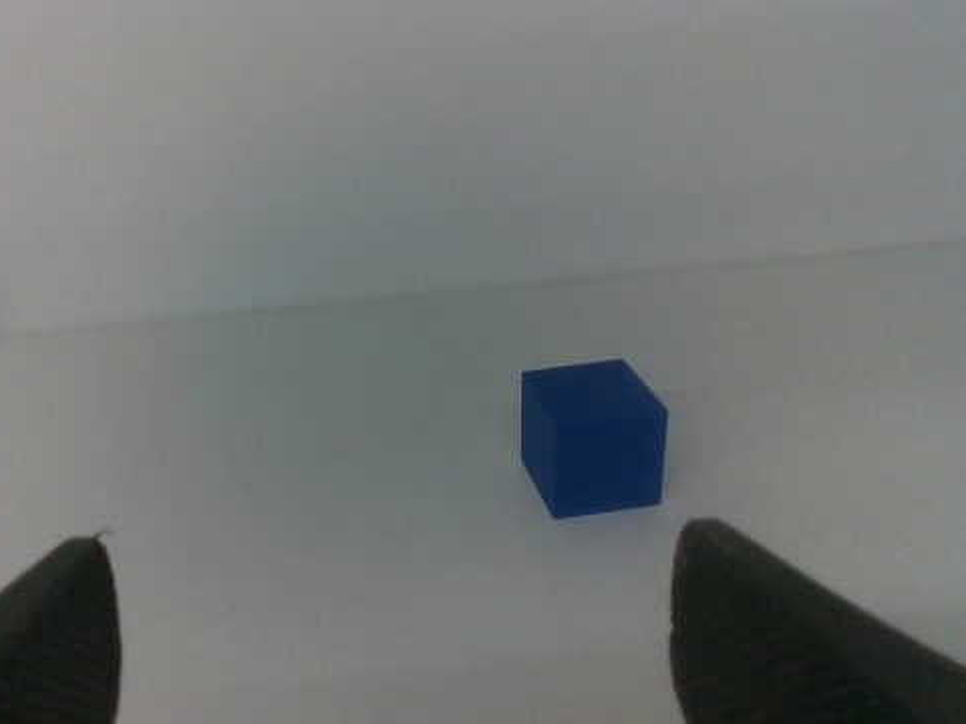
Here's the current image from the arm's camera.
Distance of the blue cube seen at (x=594, y=415) from the gripper fingertips?
Answer: Approx. 28.6 centimetres
